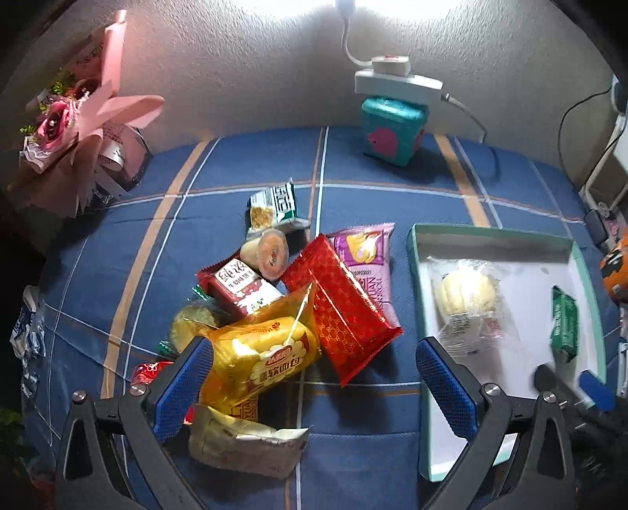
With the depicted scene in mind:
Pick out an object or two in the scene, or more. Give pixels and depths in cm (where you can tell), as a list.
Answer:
- pink wrapped bouquet (74,130)
- teal box (392,133): 26.0 cm
- yellow bread bag (263,353): 13.4 cm
- blue plaid cloth (243,165): 32.8 cm
- white power strip (397,80): 21.7 cm
- pale crumpled wrapper (243,441): 12.5 cm

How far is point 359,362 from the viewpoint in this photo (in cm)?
15.9

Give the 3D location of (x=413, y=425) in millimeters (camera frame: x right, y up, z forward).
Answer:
(84, -131, 159)

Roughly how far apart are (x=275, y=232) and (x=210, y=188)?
16.3 centimetres

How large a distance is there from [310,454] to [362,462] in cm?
4.4

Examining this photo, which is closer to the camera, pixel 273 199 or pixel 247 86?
pixel 273 199

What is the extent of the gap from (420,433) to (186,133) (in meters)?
0.567

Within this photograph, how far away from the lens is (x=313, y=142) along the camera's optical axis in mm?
340

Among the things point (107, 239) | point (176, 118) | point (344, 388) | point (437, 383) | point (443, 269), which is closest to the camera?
point (437, 383)

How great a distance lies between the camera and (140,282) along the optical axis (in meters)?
0.246

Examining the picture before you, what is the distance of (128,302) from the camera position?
23.5 centimetres

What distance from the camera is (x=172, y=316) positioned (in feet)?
0.732

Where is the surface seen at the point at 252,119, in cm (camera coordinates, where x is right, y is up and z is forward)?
(-10.5, 26.2, 35.4)

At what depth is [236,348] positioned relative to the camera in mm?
135

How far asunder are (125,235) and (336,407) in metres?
0.369

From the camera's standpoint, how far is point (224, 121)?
0.355 metres

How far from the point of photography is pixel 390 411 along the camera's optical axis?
168mm

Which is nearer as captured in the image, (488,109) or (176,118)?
(488,109)
